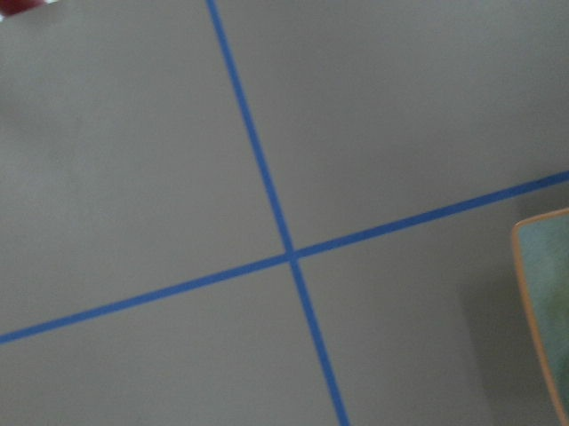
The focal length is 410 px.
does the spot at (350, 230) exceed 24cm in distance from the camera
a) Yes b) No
a
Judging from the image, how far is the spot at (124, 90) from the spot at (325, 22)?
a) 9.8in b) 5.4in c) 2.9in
a
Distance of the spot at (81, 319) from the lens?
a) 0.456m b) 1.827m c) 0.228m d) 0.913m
a
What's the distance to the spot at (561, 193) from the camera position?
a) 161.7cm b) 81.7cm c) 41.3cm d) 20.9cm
c
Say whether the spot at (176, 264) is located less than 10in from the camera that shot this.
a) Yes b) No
b
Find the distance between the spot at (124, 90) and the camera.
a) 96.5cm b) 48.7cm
b
